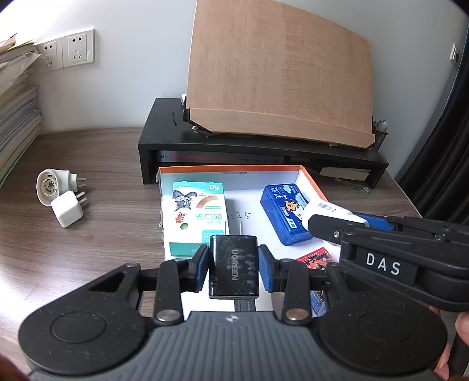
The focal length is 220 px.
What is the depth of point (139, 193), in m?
0.315
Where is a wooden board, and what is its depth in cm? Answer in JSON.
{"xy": [272, 68], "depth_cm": 31.5}
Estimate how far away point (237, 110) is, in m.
0.322
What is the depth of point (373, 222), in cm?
15.3
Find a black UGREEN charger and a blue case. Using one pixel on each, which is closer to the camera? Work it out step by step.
Black UGREEN charger: pixel (235, 263), depth: about 14.0 cm
Blue case: pixel (282, 201), depth: about 30.1 cm
Compare the depths: 14.0 < 30.1
Answer: black UGREEN charger
